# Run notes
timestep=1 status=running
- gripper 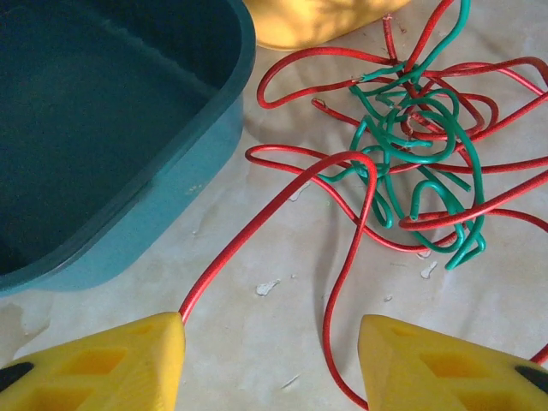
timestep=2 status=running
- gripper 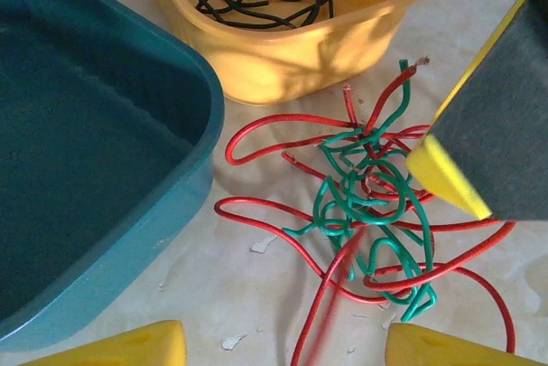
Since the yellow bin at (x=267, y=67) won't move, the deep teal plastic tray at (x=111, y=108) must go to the right in the image to meet it.
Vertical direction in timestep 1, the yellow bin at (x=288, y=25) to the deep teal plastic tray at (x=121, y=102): down.
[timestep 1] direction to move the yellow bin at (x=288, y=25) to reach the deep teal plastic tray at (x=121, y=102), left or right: left
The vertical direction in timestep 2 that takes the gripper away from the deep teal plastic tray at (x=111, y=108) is down.
